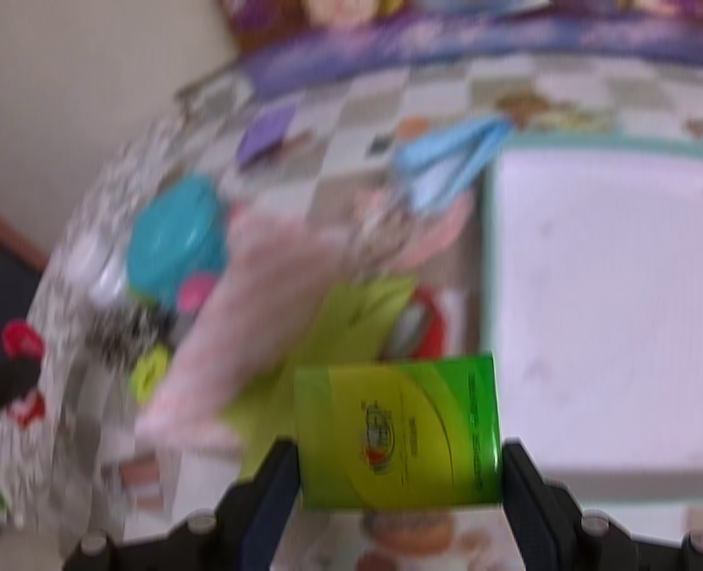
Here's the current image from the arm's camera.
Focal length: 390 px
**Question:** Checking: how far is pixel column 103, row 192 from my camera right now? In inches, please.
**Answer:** 24.5 inches

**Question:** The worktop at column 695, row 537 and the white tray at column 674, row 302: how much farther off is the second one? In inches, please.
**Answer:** 4.9 inches

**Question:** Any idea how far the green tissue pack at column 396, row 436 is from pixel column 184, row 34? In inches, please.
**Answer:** 26.5 inches

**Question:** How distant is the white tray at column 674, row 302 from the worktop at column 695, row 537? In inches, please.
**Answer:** 6.9 inches

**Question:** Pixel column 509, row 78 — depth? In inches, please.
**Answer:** 12.8 inches

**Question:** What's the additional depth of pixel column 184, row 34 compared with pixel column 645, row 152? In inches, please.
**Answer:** 11.5 inches

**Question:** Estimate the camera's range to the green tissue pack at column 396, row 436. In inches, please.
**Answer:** 4.1 inches

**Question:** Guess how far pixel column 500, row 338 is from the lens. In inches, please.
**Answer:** 8.1 inches

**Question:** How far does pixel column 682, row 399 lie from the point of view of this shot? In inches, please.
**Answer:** 5.7 inches

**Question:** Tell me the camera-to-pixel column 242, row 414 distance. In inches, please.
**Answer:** 8.4 inches

